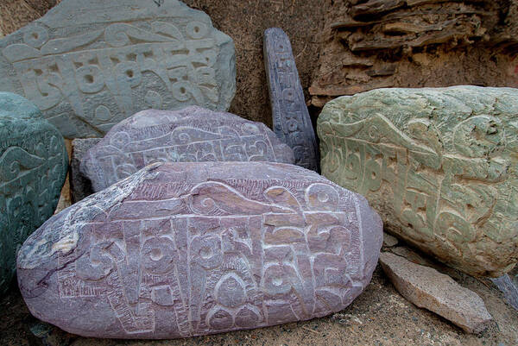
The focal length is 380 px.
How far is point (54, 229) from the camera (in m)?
0.400
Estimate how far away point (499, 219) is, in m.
0.407
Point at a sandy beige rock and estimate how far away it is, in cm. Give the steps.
Location: (436, 292)
Endpoints: (380, 259), (487, 323)
Apparent span = sqrt((487 - 380)^2 + (323 - 259)^2) = 125 px
Physical span ≈ 14.9 cm
Depth = focal length * physical span / apparent span = 380 * 14.9 / 125 = 45.3 cm
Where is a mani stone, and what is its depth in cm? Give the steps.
Location: (201, 253)
Endpoints: (20, 273), (380, 232)
Apparent span = sqrt((380 - 20)^2 + (273 - 232)^2) = 362 px
Physical span ≈ 38.6 cm
Depth = focal length * physical span / apparent span = 380 * 38.6 / 362 = 40.5 cm
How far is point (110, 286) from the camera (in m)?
0.386
